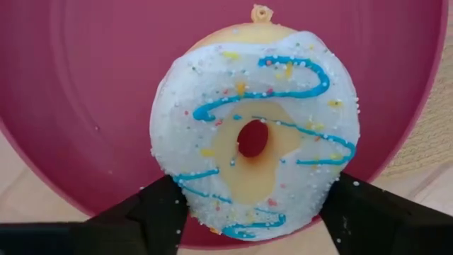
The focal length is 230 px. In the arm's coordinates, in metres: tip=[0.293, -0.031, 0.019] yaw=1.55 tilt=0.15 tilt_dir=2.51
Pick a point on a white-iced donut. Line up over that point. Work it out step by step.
White-iced donut: pixel (255, 134)
Where the gripper would land: (249, 169)
Offset right in the image ≈ 0.003 m
Offset up in the image ≈ 0.017 m
Image right, in the arm's axes = (cos(yaw), sin(yaw)) = (cos(1.55), sin(1.55)) = (0.021, 1.000)
Image up, in the arm's axes = (-sin(yaw), cos(yaw)) = (-1.000, 0.021)
Move = offset right × image right + offset up × image up = 0.003 × (0.021, 1.000) + 0.017 × (-1.000, 0.021) = (-0.017, 0.003) m
New position = tip + move = (0.293, -0.031) + (-0.017, 0.003) = (0.276, -0.028) m
Distance to move = √((-0.017)² + 0.003²) = 0.017 m
Lined up already (within 0.02 m)? 0.017 < 0.02, so yes
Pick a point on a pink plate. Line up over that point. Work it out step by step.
Pink plate: pixel (85, 106)
Where the gripper would land: (249, 169)
Offset right in the image ≈ -0.084 m
Offset up in the image ≈ 0.028 m
Image right, in the arm's axes = (cos(yaw), sin(yaw)) = (cos(1.55), sin(1.55)) = (0.021, 1.000)
Image up, in the arm's axes = (-sin(yaw), cos(yaw)) = (-1.000, 0.021)
Move = offset right × image right + offset up × image up = -0.084 × (0.021, 1.000) + 0.028 × (-1.000, 0.021) = (-0.030, -0.083) m
New position = tip + move = (0.293, -0.031) + (-0.030, -0.083) = (0.263, -0.114) m
Distance to move = √((-0.030)² + (-0.083)²) = 0.088 m
Lined up already (within 0.02 m)? 0.088 ≥ 0.02, so no
